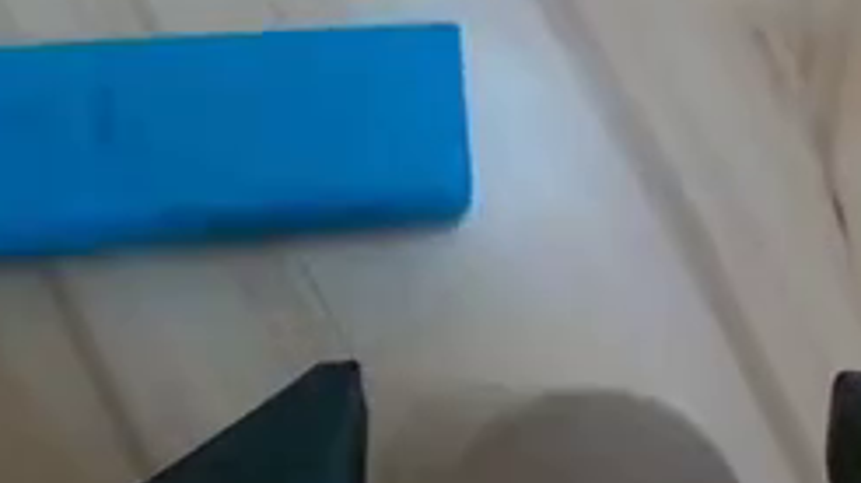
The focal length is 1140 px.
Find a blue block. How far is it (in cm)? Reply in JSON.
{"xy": [201, 138], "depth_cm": 14.5}
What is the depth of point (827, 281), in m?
0.167
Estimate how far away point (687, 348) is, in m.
0.163
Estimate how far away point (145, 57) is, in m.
0.146
